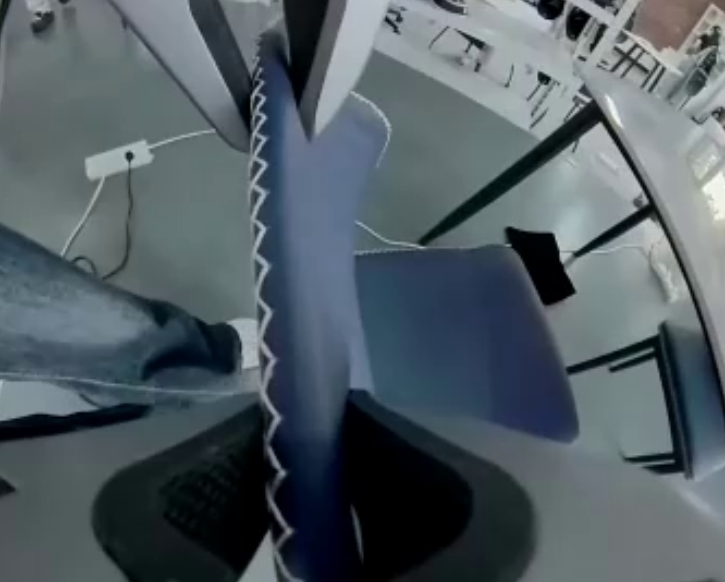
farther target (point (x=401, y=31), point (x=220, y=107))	point (x=401, y=31)
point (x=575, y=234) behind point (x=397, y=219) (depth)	0.19 m
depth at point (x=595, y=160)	2.42 m
